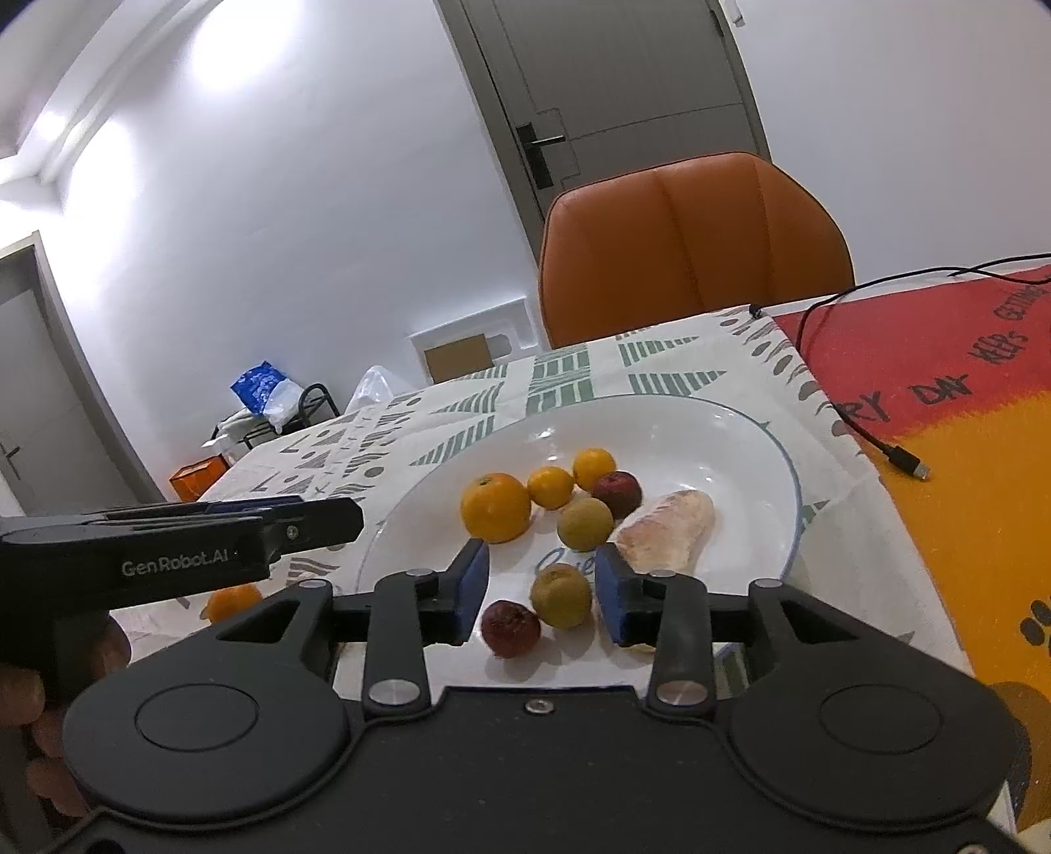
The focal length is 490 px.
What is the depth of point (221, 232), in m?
1.61
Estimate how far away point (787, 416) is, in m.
0.26
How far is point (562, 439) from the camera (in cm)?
29.1
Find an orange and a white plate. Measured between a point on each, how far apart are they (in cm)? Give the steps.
Orange: at (494, 505), depth: about 25.1 cm
White plate: at (676, 443), depth: about 25.5 cm
Offset in the image plane: about 10.2 cm
Depth offset = 25.5 - 25.1 = 0.4 cm
Straight-line distance = sqrt(offset in the image plane^2 + depth offset^2) = sqrt(10.2^2 + 0.4^2) = 10.2 cm
